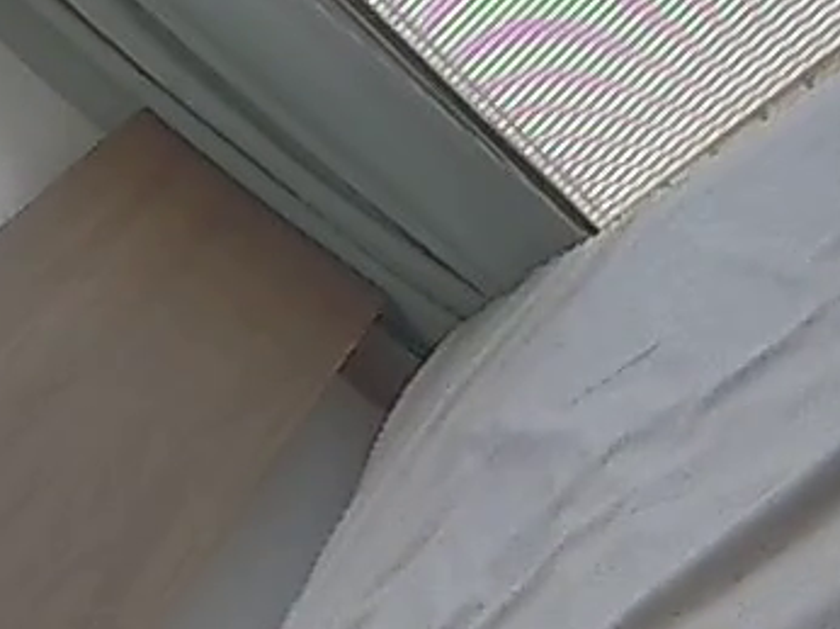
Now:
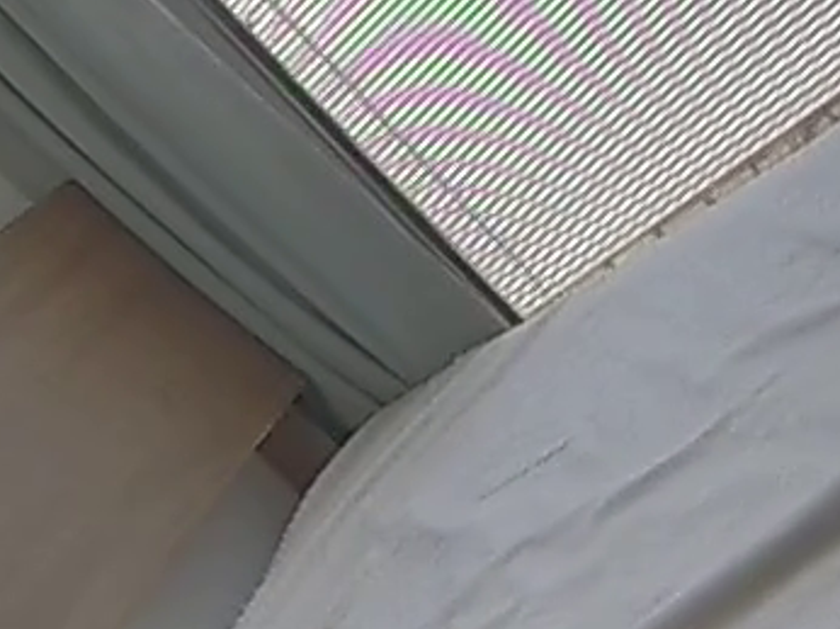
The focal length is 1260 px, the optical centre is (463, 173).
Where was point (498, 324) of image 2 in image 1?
[577, 233]
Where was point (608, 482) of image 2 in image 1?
[704, 377]
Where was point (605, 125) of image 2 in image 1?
[677, 31]
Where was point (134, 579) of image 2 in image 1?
[226, 499]
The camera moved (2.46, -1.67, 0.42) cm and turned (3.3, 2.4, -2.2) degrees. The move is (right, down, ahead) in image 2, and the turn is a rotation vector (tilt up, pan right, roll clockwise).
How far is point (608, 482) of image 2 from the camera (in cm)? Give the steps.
Match in image 1: (704, 377)
Lens distortion: small
With the camera's turn undone = (704, 377) rotated by (-3.3, -2.4, 2.2) degrees = (643, 459)
Parallax in x = 643 - 608 = 35 px
Pixels from centre = 643 - 463 = 180 px
Depth = (focal length · move right - pixels from centre · move ahead) / parallax = (1260 · 2.46 - 180 · 0.42) / 35 = (3099.6 - 75.6) / 35 = 3024 / 35 = 86.4 cm
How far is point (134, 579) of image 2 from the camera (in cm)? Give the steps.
Match in image 1: (226, 499)
Lens distortion: too large to triangulate
Depth ≈ 126.0 cm
